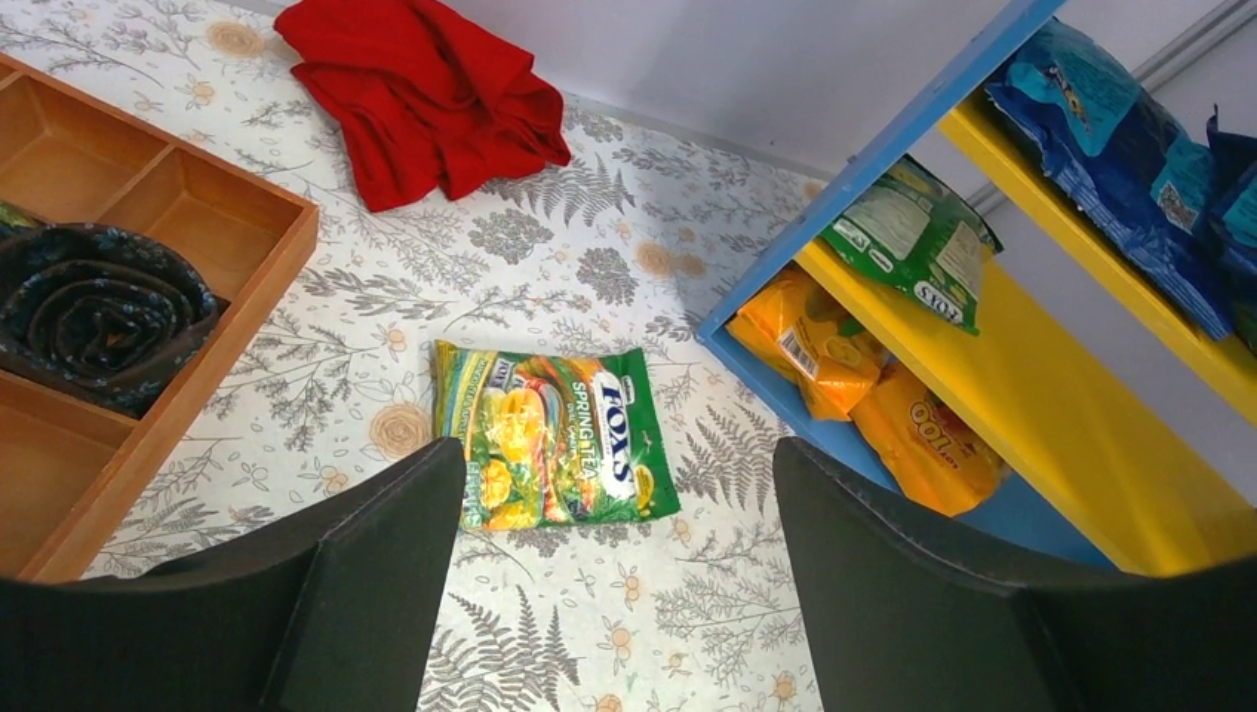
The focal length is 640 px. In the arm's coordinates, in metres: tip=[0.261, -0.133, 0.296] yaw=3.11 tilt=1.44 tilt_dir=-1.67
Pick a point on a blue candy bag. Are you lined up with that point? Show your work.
Blue candy bag: pixel (1124, 162)
Where the gripper would land if lowered vertically: (409, 626)
Gap right in the image: about 0.311 m
Gap up in the image: about 0.233 m
Image right, in the arm's axes = (cos(yaw), sin(yaw)) = (cos(3.11), sin(3.11)) = (-1.000, 0.032)
Image up, in the arm's axes = (-sin(yaw), cos(yaw)) = (-0.032, -1.000)
Move = gap right * image right + gap up * image up = 0.311 * (-1.000, 0.032) + 0.233 * (-0.032, -1.000) = (-0.318, -0.223) m
Target = tip + move = (0.261, -0.133) + (-0.318, -0.223) = (-0.057, -0.356) m
Distance to move = sqrt((-0.318)^2 + (-0.223)^2) = 0.388 m
Lined up (within 0.02 m)? 0.388 >= 0.02, so no
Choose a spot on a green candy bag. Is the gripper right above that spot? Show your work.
Green candy bag: pixel (552, 422)
Where the gripper would land if lowered vertically: (409, 626)
Gap right in the image: about 0.067 m
Gap up in the image: about 0.134 m
Image right, in the arm's axes = (cos(yaw), sin(yaw)) = (cos(3.11), sin(3.11)) = (-1.000, 0.032)
Image up, in the arm's axes = (-sin(yaw), cos(yaw)) = (-0.032, -1.000)
Move = gap right * image right + gap up * image up = 0.067 * (-1.000, 0.032) + 0.134 * (-0.032, -1.000) = (-0.071, -0.132) m
Target = tip + move = (0.261, -0.133) + (-0.071, -0.132) = (0.190, -0.265) m
Distance to move = sqrt((-0.071)^2 + (-0.132)^2) = 0.150 m
Lined up (within 0.02 m)? 0.150 >= 0.02, so no
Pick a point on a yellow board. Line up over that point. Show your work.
Yellow board: pixel (1219, 359)
Where the gripper would land if lowered vertically: (409, 626)
Gap right in the image: about 0.381 m
Gap up in the image: about 0.132 m
Image right, in the arm's axes = (cos(yaw), sin(yaw)) = (cos(3.11), sin(3.11)) = (-1.000, 0.032)
Image up, in the arm's axes = (-sin(yaw), cos(yaw)) = (-0.032, -1.000)
Move = gap right * image right + gap up * image up = 0.381 * (-1.000, 0.032) + 0.132 * (-0.032, -1.000) = (-0.385, -0.120) m
Target = tip + move = (0.261, -0.133) + (-0.385, -0.120) = (-0.124, -0.253) m
Distance to move = sqrt((-0.385)^2 + (-0.120)^2) = 0.403 m
Lined up before the move (within 0.02 m)? 0.403 >= 0.02, so no
